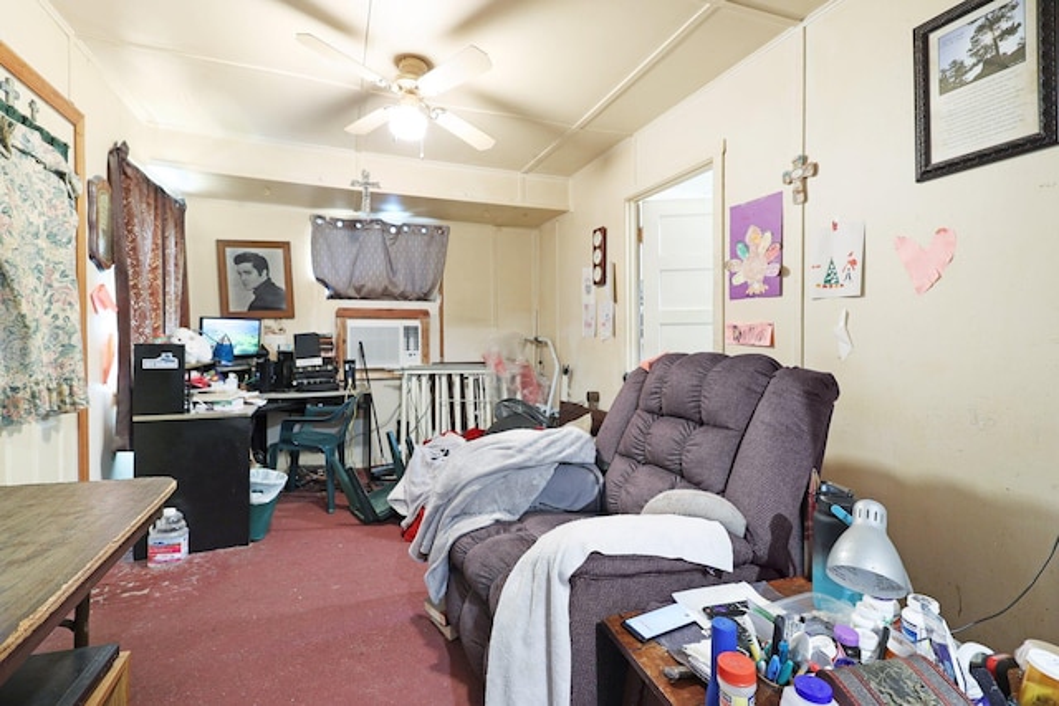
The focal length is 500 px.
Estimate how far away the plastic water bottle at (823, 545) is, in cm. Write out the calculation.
Edge pixels: (829, 482), (837, 600)
Physical size ≈ 29.0 cm
Size in the image = √((837 − 829)² + (600 − 482)²) = 118 px
Distance = focal length × physical size / size in the image = 500 × 29.0 / 118 = 122.9 cm
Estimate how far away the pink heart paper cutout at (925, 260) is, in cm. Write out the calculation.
Edge pixels: (950, 228), (916, 293)
Physical size ≈ 23.6 cm
Size in the image = √((950 − 916)² + (293 − 228)²) = 73 px
Distance = focal length × physical size / size in the image = 500 × 23.6 / 73 = 161.6 cm
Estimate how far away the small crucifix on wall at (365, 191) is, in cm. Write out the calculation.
Edge pixels: (358, 174), (371, 213)
Physical size ≈ 27.9 cm
Size in the image = √((371 − 358)² + (213 − 174)²) = 41 px
Distance = focal length × physical size / size in the image = 500 × 27.9 / 41 = 340.2 cm
